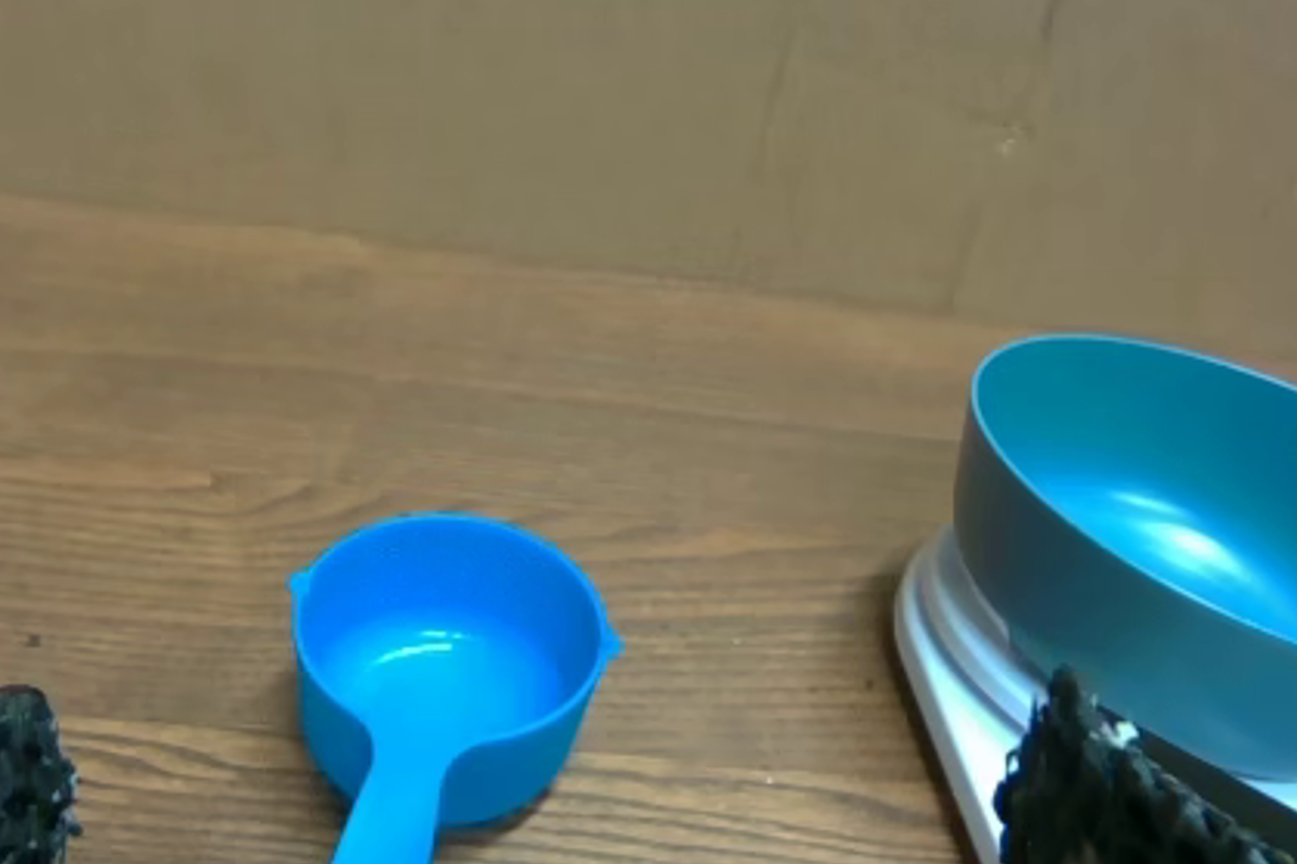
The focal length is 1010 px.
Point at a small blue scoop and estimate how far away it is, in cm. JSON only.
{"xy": [456, 645], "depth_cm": 31.8}
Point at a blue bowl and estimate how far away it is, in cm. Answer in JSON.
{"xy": [1276, 577], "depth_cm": 35.5}
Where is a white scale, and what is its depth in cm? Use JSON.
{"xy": [973, 685], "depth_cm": 31.6}
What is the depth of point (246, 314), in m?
0.505
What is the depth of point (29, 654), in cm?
30.3
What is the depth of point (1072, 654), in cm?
28.0
